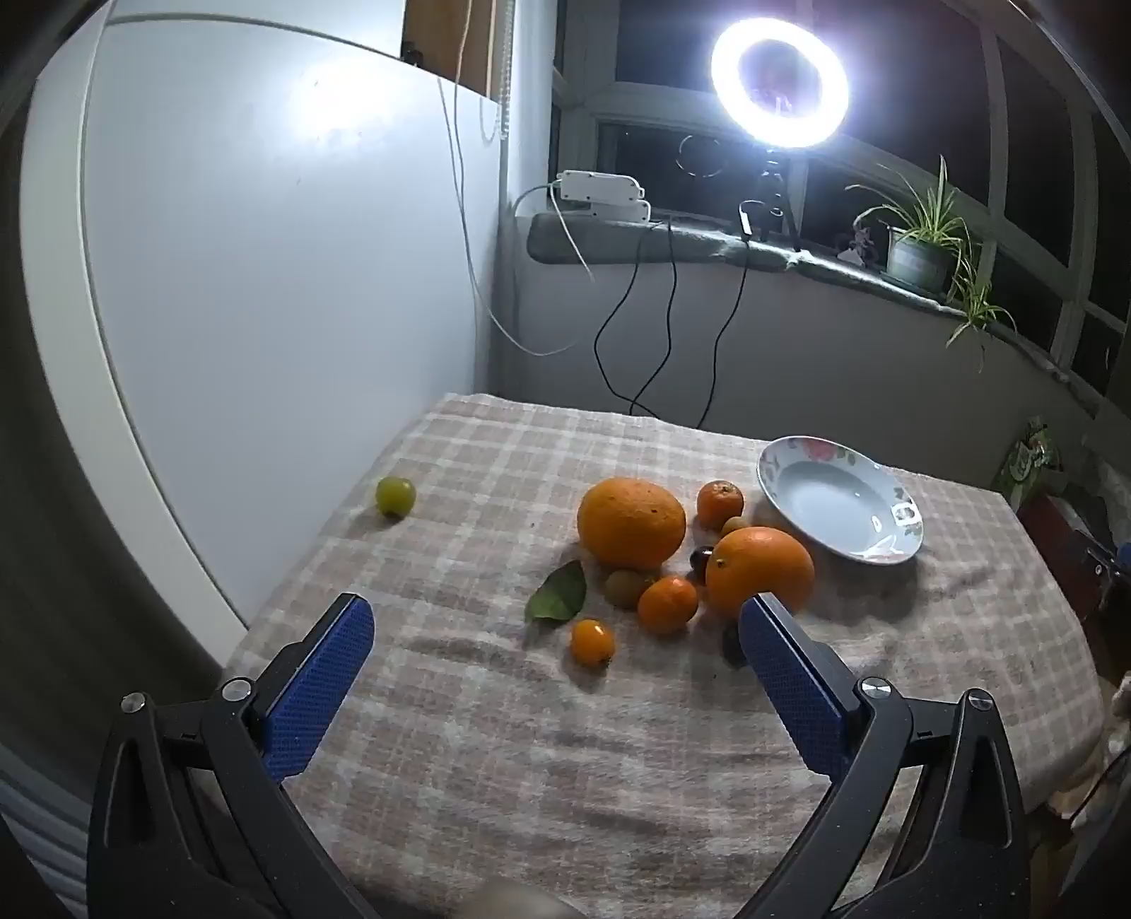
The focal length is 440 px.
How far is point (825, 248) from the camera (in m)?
1.061
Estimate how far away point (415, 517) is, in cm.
33.3
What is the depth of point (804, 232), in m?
1.098
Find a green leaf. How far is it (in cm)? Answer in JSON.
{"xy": [559, 598], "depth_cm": 27.6}
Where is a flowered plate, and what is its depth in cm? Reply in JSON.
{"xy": [842, 499], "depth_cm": 36.1}
